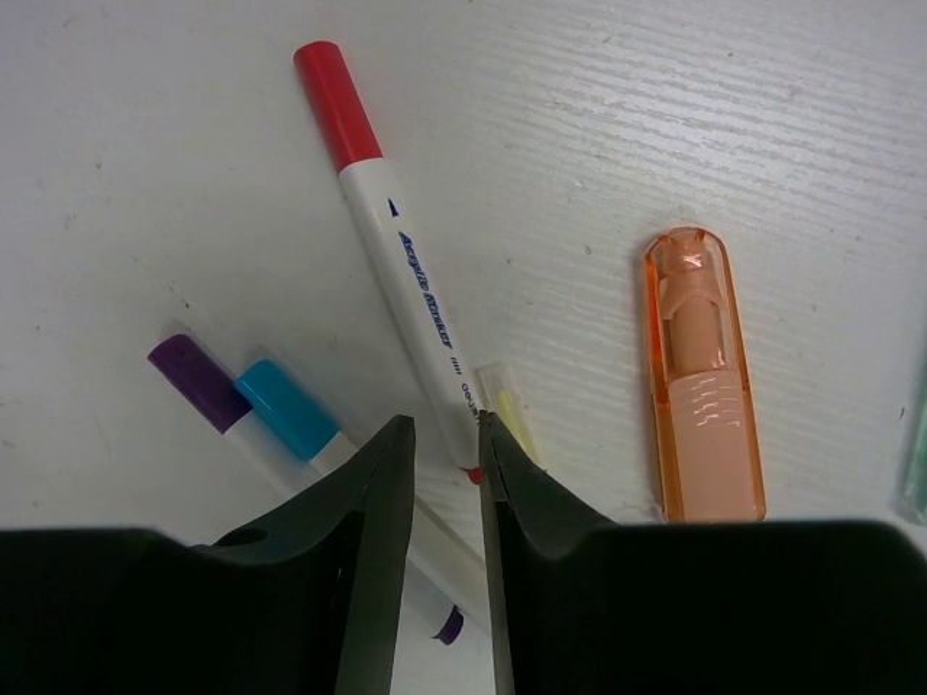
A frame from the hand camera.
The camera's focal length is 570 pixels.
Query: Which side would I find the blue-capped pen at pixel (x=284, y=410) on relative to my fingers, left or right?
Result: left
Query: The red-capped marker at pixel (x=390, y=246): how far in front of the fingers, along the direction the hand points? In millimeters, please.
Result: 39mm
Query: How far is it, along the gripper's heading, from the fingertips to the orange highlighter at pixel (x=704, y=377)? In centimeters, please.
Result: 0.8cm
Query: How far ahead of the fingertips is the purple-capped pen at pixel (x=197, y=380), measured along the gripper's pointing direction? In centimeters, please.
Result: 1.6cm
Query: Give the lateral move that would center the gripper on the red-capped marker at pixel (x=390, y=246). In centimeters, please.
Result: left 1.5cm
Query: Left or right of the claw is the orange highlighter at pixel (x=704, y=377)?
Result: right
